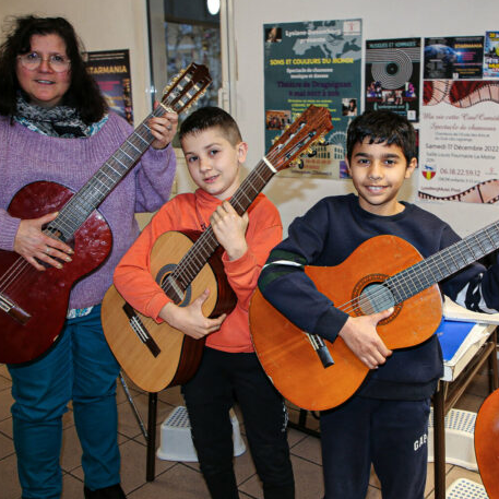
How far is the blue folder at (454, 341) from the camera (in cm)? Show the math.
Edges: (469, 322), (444, 361)
Real span ≈ 17.9 cm
Span in the image = √((469 - 444)² + (361 - 322)²) = 46 px
Focal length ≈ 540 px
Distance = focal length · real span / span in the image = 540 · 17.9 / 46 = 210.1 cm
